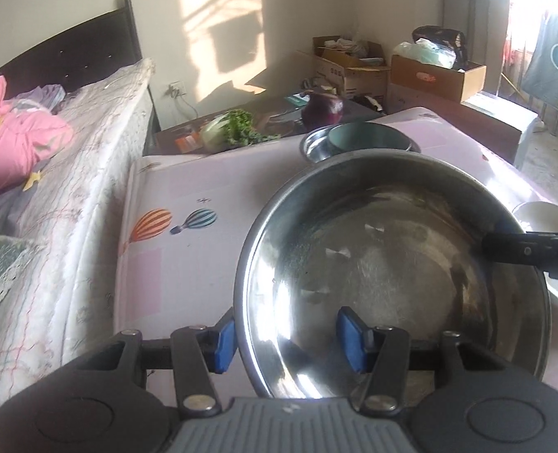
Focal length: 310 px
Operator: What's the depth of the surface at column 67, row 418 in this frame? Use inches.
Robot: It's about 1.8 in away.
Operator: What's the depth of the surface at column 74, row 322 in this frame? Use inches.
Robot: It's about 12.9 in away.
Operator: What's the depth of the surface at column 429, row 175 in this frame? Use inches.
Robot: It's about 7.1 in away.
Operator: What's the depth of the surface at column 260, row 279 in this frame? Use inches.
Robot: It's about 6.0 in away.
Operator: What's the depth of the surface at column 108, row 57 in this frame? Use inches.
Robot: It's about 52.9 in away.
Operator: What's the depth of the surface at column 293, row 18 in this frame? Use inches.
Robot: It's about 62.8 in away.
